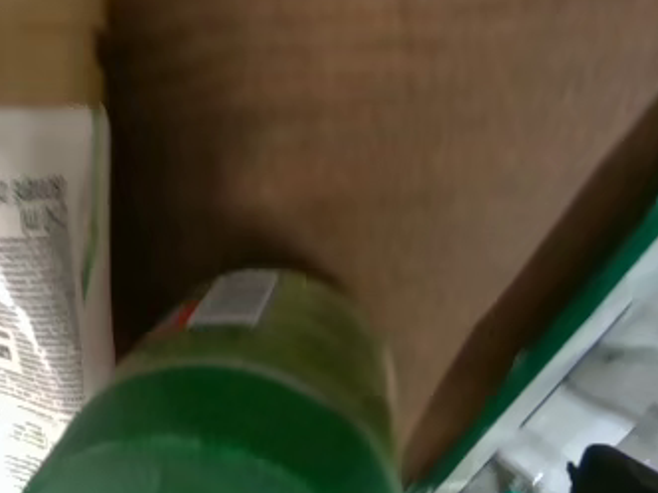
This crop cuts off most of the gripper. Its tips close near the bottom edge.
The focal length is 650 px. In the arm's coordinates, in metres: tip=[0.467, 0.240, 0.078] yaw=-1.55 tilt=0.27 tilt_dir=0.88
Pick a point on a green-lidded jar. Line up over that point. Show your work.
Green-lidded jar: pixel (213, 492)
Going straight down, the gripper lands at: (235, 479)
Gap right in the image: about -0.002 m
Gap up in the image: about 0.001 m
Image right, in the arm's axes = (cos(yaw), sin(yaw)) = (cos(-1.55), sin(-1.55)) = (0.021, -1.000)
Image up, in the arm's axes = (-sin(yaw), cos(yaw)) = (1.000, 0.021)
Move = gap right * image right + gap up * image up = -0.002 * (0.021, -1.000) + 0.001 * (1.000, 0.021) = (0.001, 0.002) m
New position = tip + move = (0.467, 0.240) + (0.001, 0.002) = (0.468, 0.242) m
Distance to move = sqrt(0.001^2 + 0.002^2) = 0.002 m
Lined up before the move (within 0.02 m)? 0.002 < 0.02, so yes
